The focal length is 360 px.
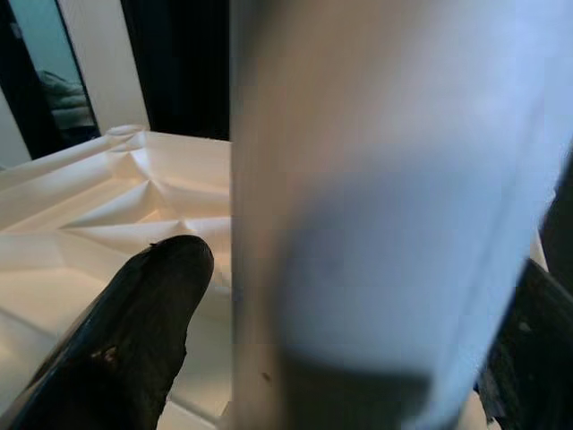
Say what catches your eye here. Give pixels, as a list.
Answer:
- leg (376,179)

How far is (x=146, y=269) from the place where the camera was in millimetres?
74

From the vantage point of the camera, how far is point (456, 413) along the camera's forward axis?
0.226ft

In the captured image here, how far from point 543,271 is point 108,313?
0.079m

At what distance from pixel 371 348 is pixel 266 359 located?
0.020 m

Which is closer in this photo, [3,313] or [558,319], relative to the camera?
[558,319]

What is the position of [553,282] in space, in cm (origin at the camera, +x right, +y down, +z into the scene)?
(4.7, 1.3, 6.4)

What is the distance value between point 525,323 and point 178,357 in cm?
6.7

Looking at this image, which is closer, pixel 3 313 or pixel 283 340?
pixel 283 340

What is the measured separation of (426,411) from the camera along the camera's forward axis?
65 millimetres

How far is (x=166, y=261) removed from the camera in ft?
0.259

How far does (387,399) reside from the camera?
2.47 inches

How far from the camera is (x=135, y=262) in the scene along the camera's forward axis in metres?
0.077

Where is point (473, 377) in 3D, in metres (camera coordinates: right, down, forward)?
(0.035, 0.032, 0.068)

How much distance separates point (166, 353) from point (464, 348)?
56 mm

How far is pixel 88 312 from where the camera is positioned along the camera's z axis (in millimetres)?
66

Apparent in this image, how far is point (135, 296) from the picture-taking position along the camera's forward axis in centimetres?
6.7
